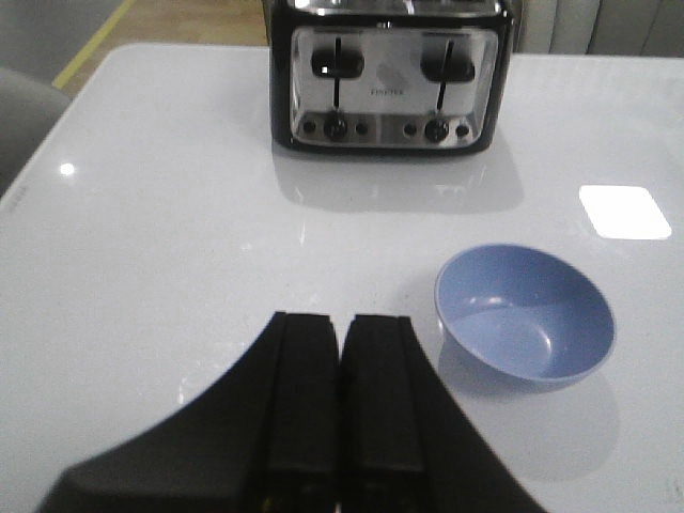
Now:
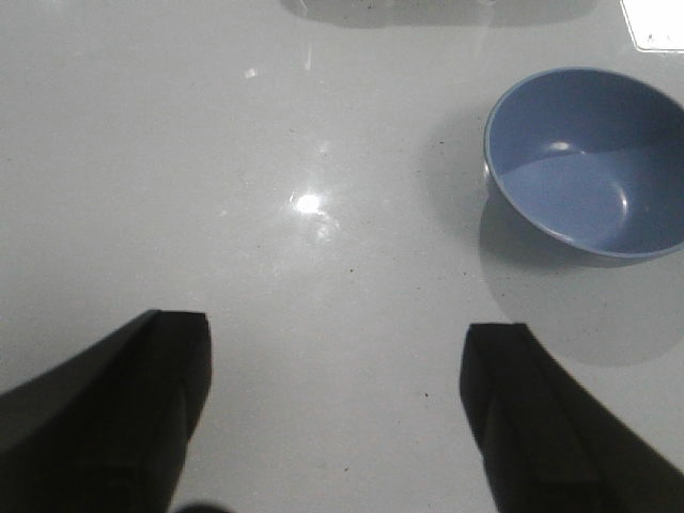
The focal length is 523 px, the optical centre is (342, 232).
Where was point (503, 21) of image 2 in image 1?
[452, 210]
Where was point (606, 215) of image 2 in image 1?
[537, 355]
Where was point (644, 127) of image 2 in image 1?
[557, 287]
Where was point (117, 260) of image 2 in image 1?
[140, 387]
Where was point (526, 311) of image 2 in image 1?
hidden
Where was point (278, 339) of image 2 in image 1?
hidden
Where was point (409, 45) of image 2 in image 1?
[381, 225]
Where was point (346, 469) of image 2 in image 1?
out of view
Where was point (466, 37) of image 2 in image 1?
[424, 221]
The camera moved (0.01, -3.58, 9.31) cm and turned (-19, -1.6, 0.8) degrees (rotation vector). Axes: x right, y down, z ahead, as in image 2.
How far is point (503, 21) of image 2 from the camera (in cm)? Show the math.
Match in image 1: (452, 210)
Lens distortion: small
Corrected for the turn = (452, 210) rotated by (19, 1.6, -0.8) degrees = (475, 24)
Disparity in x = 475 - 503 = -28 px
Pixels from centre = 475 - 342 = 133 px
Depth = (focal length · move right - pixels from centre · move ahead) / disparity = (523 · 0.01 - 133 · 9.31) / (-28) = (5.23 - 1238.23) / (-28) = -1233 / (-28) = 44.0 cm
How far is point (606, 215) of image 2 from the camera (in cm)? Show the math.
Match in image 1: (537, 355)
Lens distortion: small
Corrected for the turn = (537, 355) rotated by (19, 1.6, -0.8) degrees = (550, 177)
Disparity in x = 550 - 606 = -56 px
Pixels from centre = 550 - 342 = 208 px
Depth = (focal length · move right - pixels from centre · move ahead) / disparity = (523 · 0.01 - 208 · 9.31) / (-56) = (5.23 - 1936.48) / (-56) = -1931.25 / (-56) = 34.5 cm
